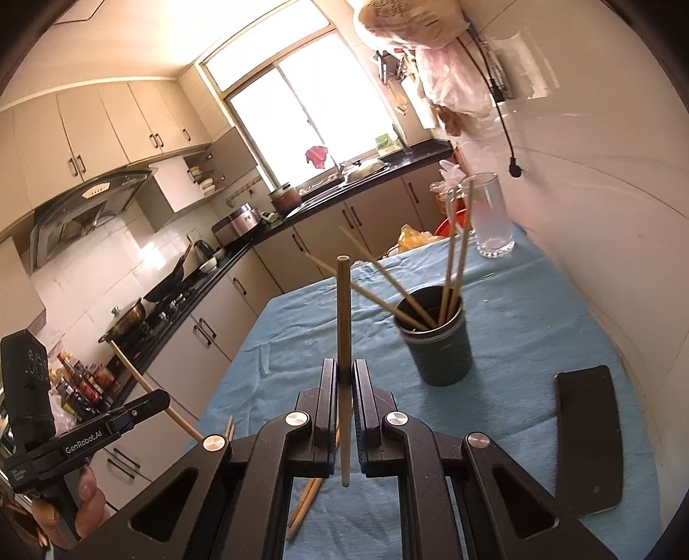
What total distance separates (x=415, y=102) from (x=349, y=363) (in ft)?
5.797

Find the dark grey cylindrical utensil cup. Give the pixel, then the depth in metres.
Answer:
(439, 340), 0.256 metres

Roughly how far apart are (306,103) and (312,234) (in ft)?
3.728

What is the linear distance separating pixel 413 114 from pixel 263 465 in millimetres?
2009

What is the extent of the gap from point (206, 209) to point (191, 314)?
1405 mm

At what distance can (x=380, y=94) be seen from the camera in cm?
150.2

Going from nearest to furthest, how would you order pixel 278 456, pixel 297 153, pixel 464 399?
pixel 278 456 → pixel 464 399 → pixel 297 153

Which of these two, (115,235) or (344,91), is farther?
(344,91)

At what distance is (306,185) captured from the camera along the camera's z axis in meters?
2.065

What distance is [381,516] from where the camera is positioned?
0.645 ft

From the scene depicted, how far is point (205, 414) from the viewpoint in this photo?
18.37 inches

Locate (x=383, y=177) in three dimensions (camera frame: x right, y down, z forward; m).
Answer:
(0.250, -0.677, 1.363)

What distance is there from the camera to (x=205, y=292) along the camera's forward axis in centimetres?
128.9

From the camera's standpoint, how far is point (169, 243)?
1.698 meters

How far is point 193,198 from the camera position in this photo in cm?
164.7

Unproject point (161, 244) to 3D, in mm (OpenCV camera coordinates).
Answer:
(-1325, -402, 1623)

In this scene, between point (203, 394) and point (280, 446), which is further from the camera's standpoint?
point (203, 394)

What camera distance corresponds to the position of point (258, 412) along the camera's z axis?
41.2cm
